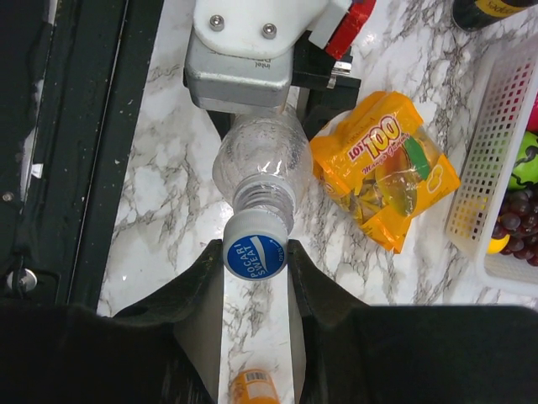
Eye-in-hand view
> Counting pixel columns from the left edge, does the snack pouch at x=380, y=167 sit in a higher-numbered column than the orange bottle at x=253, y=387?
yes
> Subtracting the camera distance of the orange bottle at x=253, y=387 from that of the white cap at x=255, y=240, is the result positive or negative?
negative
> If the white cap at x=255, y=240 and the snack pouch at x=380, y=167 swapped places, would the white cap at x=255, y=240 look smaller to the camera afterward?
yes
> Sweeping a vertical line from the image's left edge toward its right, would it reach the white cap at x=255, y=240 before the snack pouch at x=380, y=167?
yes
